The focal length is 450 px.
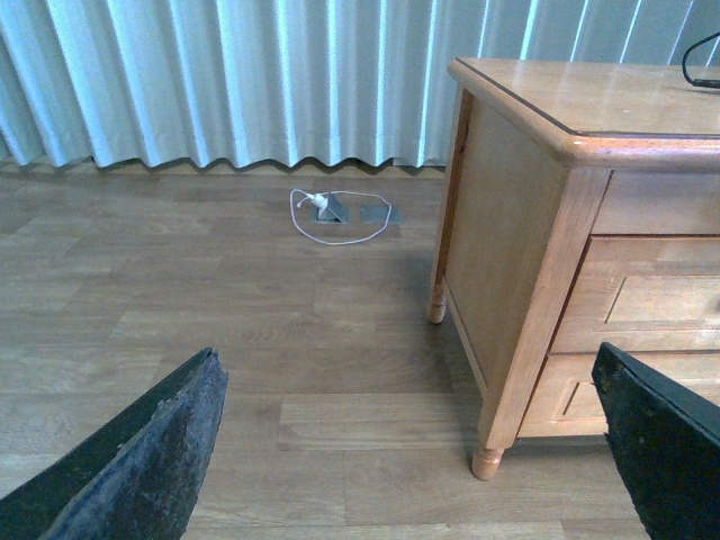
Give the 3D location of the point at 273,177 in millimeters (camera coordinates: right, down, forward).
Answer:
(-298, -345, 1559)

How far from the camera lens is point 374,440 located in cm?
71.1

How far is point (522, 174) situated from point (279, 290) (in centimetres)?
67.6

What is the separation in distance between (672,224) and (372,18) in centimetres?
119.1

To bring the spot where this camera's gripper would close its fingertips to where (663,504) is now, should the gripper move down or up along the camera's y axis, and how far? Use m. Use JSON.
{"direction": "down", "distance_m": 0.019}

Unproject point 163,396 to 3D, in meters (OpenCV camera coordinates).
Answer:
(-0.035, 0.021, 0.080)

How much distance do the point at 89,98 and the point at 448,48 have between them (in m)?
1.14

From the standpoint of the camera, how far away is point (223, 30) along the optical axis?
4.295 feet

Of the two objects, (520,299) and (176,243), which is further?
(176,243)

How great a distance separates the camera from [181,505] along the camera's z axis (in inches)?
3.33

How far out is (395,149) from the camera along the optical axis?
160.6 cm

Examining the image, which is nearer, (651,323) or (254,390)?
(651,323)

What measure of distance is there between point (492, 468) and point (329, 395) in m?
0.29

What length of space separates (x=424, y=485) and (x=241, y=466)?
27.2 centimetres

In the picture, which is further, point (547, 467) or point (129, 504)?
point (547, 467)

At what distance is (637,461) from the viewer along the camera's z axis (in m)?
0.08

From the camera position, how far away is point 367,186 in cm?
153.4

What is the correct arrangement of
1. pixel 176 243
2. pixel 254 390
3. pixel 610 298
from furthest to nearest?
pixel 176 243 > pixel 254 390 > pixel 610 298

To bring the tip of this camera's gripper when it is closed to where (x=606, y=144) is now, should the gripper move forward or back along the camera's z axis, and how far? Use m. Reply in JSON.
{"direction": "forward", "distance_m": 0.248}

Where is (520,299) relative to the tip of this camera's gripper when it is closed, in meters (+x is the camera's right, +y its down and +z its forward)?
(0.160, 0.003, 0.369)

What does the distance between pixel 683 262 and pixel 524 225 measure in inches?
6.09

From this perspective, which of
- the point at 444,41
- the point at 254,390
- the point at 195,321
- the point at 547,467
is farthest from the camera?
the point at 444,41

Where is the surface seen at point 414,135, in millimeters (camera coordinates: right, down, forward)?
(192, -489, 1558)

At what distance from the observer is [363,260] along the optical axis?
1.15 metres

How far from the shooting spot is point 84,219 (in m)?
1.25

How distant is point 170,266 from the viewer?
108.7 centimetres

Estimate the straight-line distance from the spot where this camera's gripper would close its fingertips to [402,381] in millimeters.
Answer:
738
